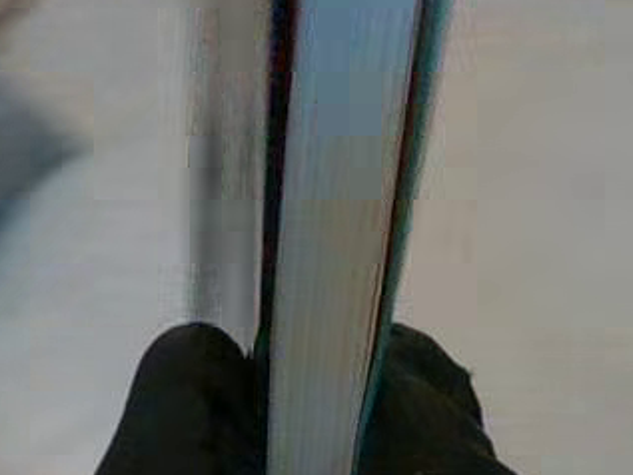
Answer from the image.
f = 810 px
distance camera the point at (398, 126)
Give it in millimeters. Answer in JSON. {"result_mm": 64}
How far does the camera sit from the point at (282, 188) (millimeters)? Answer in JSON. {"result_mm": 63}
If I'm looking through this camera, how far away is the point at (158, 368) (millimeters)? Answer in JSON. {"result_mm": 79}
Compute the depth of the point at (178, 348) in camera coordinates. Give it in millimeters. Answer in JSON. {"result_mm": 81}
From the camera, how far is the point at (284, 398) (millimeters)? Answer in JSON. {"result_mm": 66}
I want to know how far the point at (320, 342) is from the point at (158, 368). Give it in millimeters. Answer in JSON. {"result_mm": 21}
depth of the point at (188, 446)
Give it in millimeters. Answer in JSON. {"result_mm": 66}
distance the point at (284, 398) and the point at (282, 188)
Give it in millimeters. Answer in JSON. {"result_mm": 17}
